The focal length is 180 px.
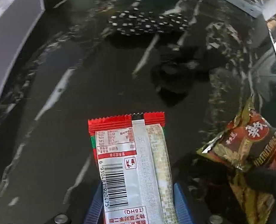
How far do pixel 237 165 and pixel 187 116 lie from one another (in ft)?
0.229

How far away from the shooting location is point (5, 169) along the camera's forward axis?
115 millimetres

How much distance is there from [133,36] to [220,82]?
0.369ft

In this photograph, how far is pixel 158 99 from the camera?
0.167 m

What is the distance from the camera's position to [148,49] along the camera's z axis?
19.5 cm

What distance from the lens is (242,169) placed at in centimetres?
10.1

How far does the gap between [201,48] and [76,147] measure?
164 millimetres

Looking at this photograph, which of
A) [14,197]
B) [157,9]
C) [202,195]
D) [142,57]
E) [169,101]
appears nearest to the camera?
[14,197]

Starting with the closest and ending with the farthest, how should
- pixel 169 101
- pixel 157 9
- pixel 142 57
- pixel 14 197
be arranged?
pixel 14 197 → pixel 169 101 → pixel 142 57 → pixel 157 9

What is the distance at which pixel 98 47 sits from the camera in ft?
0.606

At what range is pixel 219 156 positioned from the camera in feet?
0.367

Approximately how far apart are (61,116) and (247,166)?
14.5 cm

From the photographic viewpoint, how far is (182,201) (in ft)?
0.304

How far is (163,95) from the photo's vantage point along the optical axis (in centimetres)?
17.0

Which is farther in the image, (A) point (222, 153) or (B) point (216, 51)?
(B) point (216, 51)

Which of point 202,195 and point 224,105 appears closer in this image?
point 202,195

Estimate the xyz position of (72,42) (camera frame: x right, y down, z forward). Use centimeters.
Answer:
(-7.1, -7.8, 18.3)

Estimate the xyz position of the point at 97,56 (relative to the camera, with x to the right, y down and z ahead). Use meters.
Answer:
(-0.041, -0.058, 0.179)

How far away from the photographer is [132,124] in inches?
5.38

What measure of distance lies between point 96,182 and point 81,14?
208mm

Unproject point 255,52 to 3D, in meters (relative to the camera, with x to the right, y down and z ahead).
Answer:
(0.191, -0.105, 0.247)

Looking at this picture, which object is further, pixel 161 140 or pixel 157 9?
pixel 157 9

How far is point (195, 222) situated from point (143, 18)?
19.5 cm
